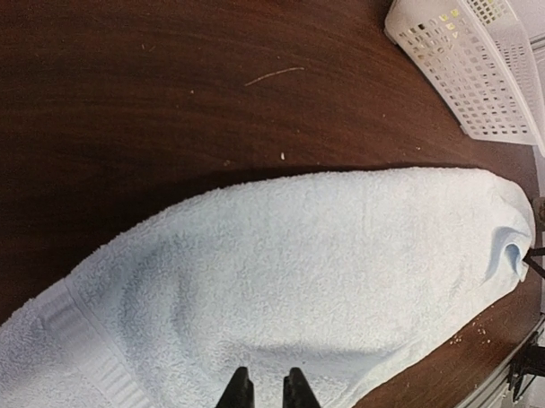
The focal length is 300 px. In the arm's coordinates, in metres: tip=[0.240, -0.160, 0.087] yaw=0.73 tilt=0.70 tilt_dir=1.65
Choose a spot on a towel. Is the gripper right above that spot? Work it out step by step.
Towel: at (336, 275)
Where the gripper would land: (208, 333)
Error right in the picture ~ 0.088 m
Error up in the picture ~ 0.030 m
Picture right, in the arm's axes = (cos(yaw), sin(yaw)) = (cos(0.73), sin(0.73)) = (0.745, 0.667)
Picture up, in the arm's axes = (-sin(yaw), cos(yaw)) = (-0.667, 0.745)
Move = error right * picture right + error up * picture up = 0.088 * (0.745, 0.667) + 0.030 * (-0.667, 0.745) = (0.046, 0.081) m
Target = tip + move = (0.240, -0.160) + (0.046, 0.081) = (0.286, -0.079) m
Length of the move = sqrt(0.046**2 + 0.081**2) = 0.093 m
Lined up (within 0.02 m)? 0.093 >= 0.02, so no
